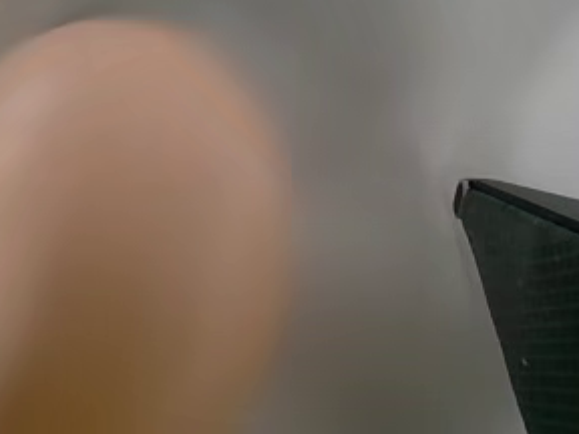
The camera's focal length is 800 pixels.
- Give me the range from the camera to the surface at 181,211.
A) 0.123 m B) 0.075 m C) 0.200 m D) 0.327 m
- B
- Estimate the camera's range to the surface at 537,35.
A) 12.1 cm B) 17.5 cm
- A
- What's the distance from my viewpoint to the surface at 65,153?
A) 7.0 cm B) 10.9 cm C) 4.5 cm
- A
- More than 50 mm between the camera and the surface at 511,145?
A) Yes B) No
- A
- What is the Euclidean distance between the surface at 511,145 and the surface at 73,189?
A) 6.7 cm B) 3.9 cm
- A
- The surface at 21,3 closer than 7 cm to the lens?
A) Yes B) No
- B
